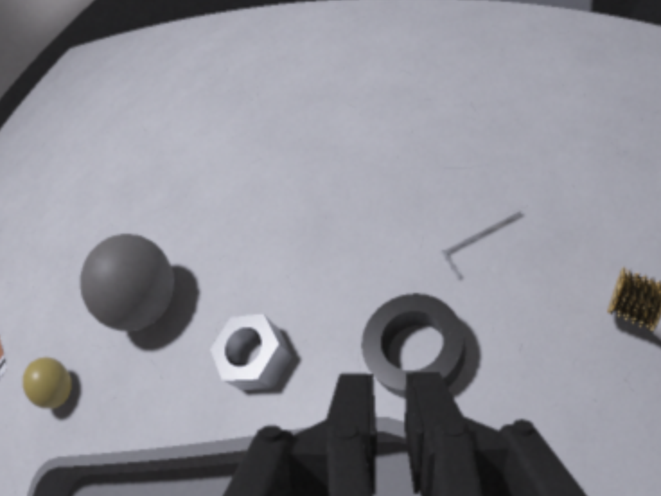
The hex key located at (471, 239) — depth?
Close to 26.2 centimeters.
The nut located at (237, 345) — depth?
Close to 26.8 centimeters.
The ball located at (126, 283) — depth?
Close to 26.6 centimeters.
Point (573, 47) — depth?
Close to 33.0 centimeters.
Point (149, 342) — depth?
Close to 30.5 centimeters.
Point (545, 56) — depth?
Close to 33.3 centimeters.
